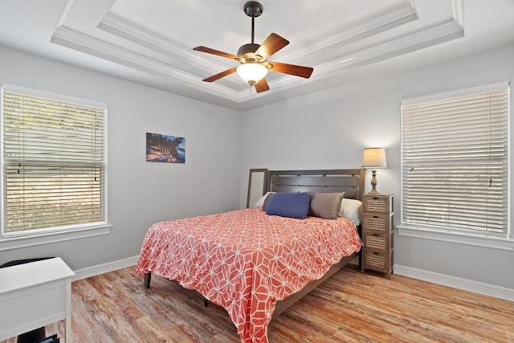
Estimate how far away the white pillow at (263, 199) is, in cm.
428.1
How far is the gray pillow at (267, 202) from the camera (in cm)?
389.6
